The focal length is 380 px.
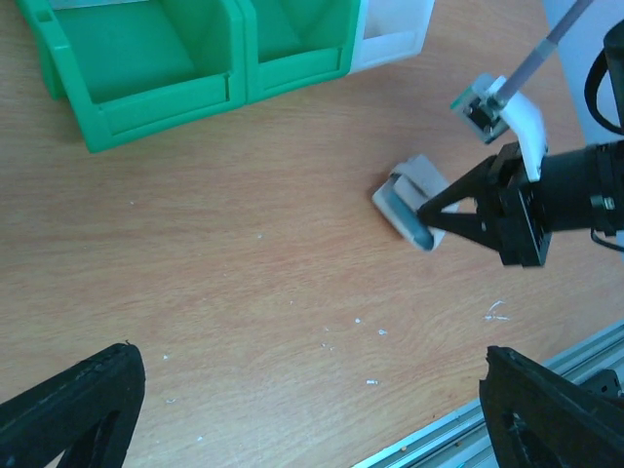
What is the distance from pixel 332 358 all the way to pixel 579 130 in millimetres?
630

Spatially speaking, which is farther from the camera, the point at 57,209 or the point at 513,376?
the point at 57,209

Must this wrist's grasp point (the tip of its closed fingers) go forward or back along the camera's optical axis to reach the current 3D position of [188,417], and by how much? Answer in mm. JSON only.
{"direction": "forward", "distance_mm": 165}

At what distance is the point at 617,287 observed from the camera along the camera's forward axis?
23.82 inches

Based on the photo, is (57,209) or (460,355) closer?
(57,209)

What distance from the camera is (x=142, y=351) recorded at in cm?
25.5

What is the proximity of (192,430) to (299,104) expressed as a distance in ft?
0.945

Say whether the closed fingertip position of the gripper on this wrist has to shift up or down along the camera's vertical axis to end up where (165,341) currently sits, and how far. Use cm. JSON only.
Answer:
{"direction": "down", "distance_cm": 4.3}

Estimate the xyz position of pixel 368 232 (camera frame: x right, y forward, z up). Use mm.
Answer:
(58, 374, -1)

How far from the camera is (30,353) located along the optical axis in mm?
226

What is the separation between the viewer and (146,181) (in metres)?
0.281

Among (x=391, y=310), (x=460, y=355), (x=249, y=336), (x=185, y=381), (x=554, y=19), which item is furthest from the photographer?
(x=554, y=19)

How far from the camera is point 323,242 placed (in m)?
0.346

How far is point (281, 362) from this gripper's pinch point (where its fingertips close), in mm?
220

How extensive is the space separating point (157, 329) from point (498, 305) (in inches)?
14.94

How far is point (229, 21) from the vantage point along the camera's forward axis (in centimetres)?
25.3

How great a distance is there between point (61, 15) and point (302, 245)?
0.247 m

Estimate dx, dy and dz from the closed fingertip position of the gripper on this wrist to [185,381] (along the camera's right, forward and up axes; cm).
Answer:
(-8.6, 16.9, -7.1)

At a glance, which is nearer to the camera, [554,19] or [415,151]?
[415,151]

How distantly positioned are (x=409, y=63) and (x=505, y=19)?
288 millimetres

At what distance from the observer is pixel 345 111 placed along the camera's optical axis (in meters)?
0.394

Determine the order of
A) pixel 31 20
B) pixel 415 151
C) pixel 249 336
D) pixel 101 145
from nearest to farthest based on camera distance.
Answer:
pixel 31 20 < pixel 101 145 < pixel 249 336 < pixel 415 151

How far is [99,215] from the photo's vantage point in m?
0.260

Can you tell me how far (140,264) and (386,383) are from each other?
236 millimetres

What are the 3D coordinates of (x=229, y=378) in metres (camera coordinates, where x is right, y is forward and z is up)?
(-0.058, 0.280, -0.108)

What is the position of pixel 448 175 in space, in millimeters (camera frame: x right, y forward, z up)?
(167, 455, 67)

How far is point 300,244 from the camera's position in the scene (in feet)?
1.096
